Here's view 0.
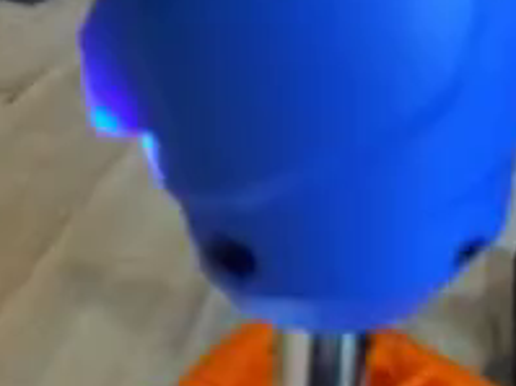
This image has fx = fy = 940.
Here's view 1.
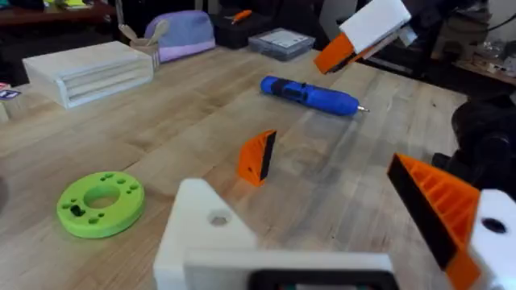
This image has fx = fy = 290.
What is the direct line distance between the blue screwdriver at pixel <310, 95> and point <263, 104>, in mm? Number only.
98
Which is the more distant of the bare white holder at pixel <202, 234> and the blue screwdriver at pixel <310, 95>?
blue screwdriver
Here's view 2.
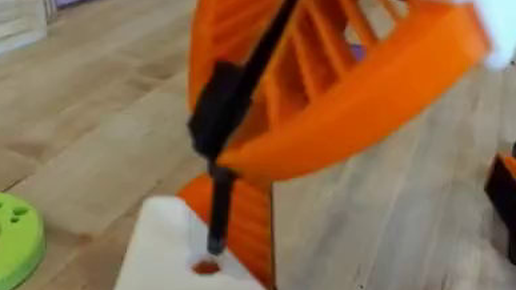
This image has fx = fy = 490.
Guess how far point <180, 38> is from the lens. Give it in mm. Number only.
658
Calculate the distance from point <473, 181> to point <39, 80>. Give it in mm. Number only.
461
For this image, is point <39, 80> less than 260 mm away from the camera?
no
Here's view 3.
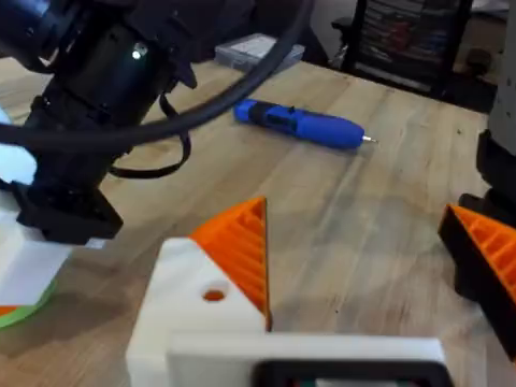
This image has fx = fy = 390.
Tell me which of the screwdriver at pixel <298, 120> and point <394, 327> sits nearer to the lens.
point <394, 327>
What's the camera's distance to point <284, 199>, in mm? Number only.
482
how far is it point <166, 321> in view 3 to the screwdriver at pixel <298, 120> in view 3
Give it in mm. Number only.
520
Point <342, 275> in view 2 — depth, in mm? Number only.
359
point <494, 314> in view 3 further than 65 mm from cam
yes
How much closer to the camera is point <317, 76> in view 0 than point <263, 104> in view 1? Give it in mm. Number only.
519
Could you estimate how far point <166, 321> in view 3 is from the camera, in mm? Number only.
108
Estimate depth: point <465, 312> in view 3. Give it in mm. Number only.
369
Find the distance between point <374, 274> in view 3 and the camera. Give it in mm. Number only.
396
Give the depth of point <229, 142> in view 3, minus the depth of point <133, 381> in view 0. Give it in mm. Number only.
163
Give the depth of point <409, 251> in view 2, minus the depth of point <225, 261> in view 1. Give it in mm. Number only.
300
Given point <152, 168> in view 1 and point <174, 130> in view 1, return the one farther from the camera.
point <174, 130> in view 1
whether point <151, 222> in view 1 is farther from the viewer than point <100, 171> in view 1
no
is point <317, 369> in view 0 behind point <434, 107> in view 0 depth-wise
yes
